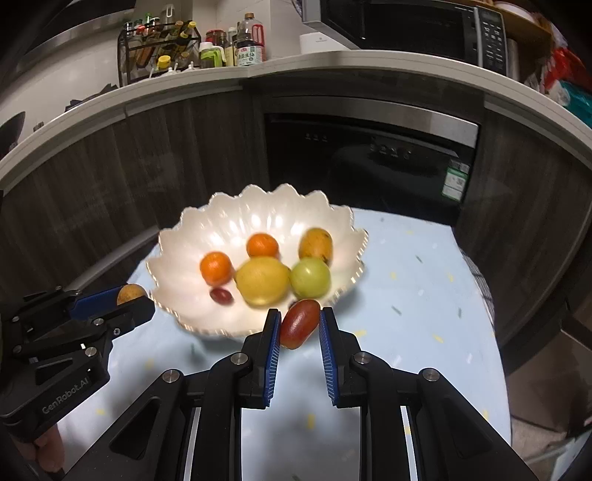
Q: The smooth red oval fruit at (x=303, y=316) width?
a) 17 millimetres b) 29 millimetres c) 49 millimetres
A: a
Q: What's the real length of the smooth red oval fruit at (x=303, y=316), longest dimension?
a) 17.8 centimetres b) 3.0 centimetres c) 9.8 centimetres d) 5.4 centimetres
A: b
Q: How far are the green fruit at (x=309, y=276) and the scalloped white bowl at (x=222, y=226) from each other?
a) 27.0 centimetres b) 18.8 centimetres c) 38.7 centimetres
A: b
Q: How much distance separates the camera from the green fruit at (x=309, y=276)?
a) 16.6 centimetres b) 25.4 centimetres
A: b
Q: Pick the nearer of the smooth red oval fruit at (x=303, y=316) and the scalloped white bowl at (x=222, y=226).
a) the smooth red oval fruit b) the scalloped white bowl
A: a
